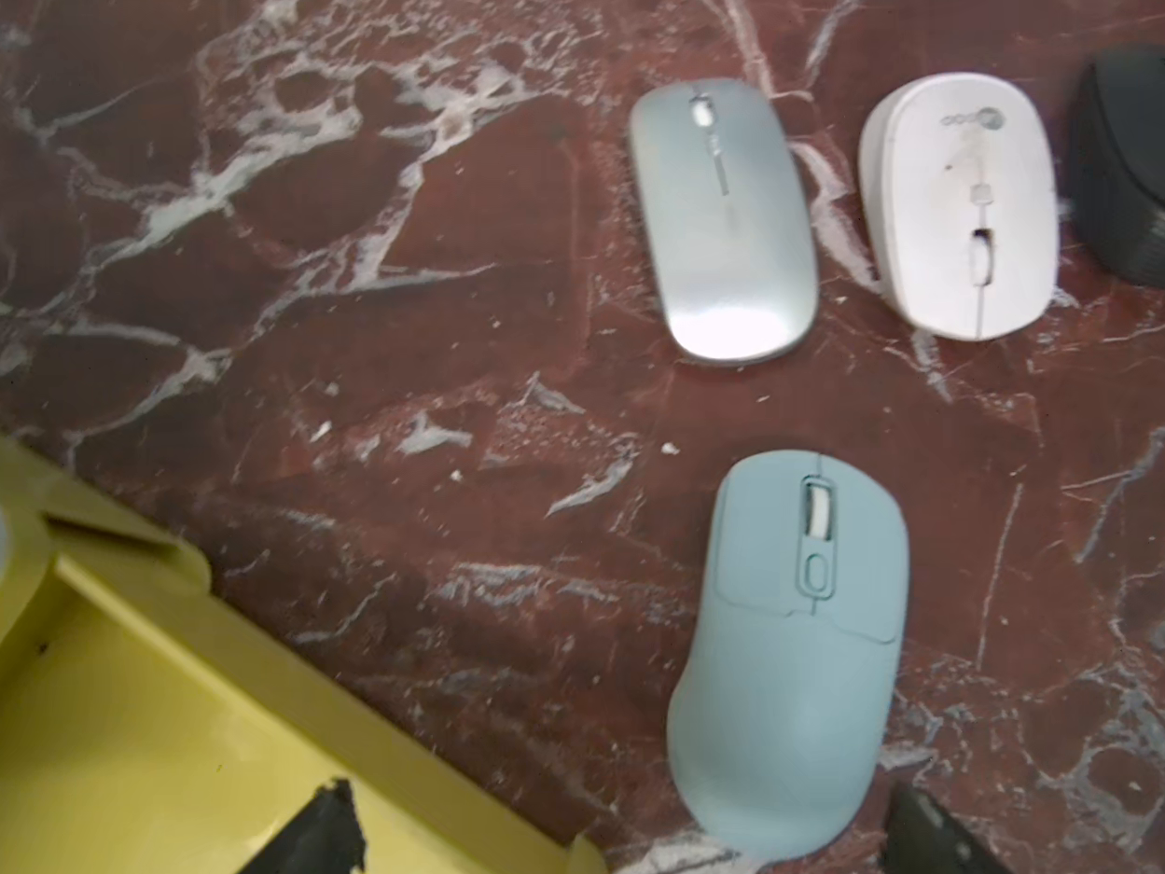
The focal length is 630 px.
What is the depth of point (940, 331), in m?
0.215
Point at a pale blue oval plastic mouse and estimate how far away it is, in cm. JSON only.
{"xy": [783, 697], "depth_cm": 16.6}
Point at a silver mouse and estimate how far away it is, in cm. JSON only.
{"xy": [727, 219], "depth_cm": 21.5}
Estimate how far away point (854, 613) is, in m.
0.171
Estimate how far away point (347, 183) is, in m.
0.253
